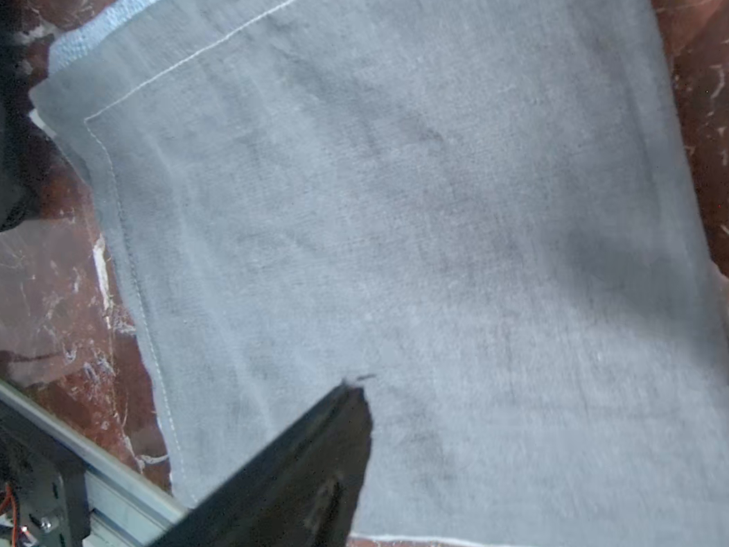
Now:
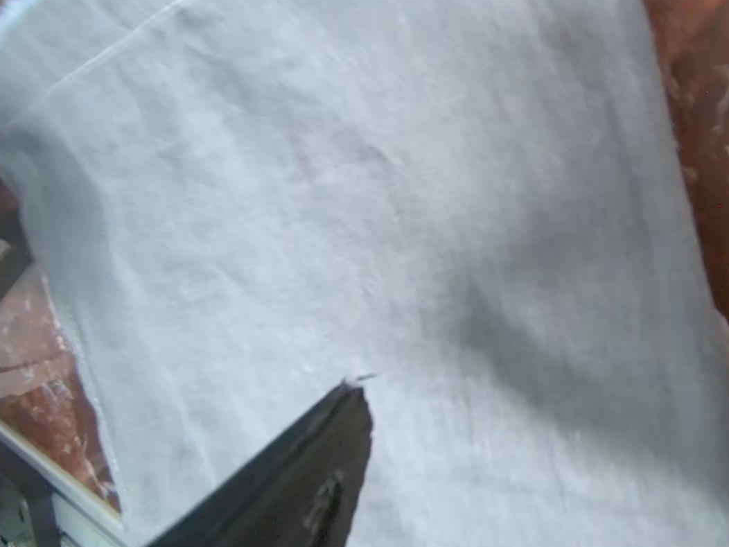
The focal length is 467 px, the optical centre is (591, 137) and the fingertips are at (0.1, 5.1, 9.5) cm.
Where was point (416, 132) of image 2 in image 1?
[470, 116]
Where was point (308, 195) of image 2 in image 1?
[375, 171]
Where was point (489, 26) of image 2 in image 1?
[538, 32]
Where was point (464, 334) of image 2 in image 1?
[505, 282]
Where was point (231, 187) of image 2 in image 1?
[304, 166]
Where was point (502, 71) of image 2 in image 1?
[547, 66]
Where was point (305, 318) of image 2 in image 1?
[368, 274]
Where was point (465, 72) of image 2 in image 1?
[517, 67]
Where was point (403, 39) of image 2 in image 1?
[466, 42]
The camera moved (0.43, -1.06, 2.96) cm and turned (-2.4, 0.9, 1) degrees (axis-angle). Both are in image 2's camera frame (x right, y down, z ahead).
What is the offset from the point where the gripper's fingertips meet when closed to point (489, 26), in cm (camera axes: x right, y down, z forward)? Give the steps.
In image 1: (538, 32)
Lens distortion: small
Without the rotation = (538, 32) rotated by (2.4, -0.9, -1) degrees = (528, 12)
Shift in x = 528 - 489 = 39 px
Pixels from centre = 528 - 591 = -63 px
Depth = (focal length · move right - pixels from centre · move ahead) / shift = (467 · 0.43 - (-63) · 2.96) / 39 = (200.81 - (-186.48)) / 39 = 387.29 / 39 = 9.9 cm
Right of the camera ≈ -2.2 cm
Down from the camera ≈ -2.2 cm
Offset = (right, down, depth) - fingertips = (-2.2, -2.2, 9.9) - (0.1, 5.1, 9.5) = (-2.3, -7.3, 0.4) cm
Between the fingers? no
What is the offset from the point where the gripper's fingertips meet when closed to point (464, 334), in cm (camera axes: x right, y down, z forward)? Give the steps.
In image 1: (505, 282)
Lens distortion: small
Without the rotation = (505, 282) rotated by (2.4, -0.9, -1) degrees = (501, 263)
Shift in y = 263 - 334 = -71 px
Pixels from centre = 263 - 137 = 126 px
Depth = (focal length · move down - pixels from centre · move ahead) / shift = (467 · (-1.06) - 126 · 2.96) / (-71) = (-495.02 - 372.96) / (-71) = -867.98 / (-71) = 12.2 cm
Right of the camera ≈ -3.3 cm
Down from the camera ≈ 4.8 cm
Offset = (right, down, depth) - fingertips = (-3.3, 4.8, 12.2) - (0.1, 5.1, 9.5) = (-3.4, -0.3, 2.7) cm
Between the fingers? no
